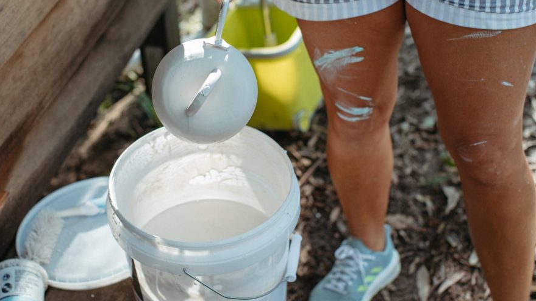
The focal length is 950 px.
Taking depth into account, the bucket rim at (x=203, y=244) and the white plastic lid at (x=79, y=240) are 0.49 m apart.
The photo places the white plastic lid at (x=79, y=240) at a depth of 1.94 m.
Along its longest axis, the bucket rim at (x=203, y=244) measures 0.30 m.
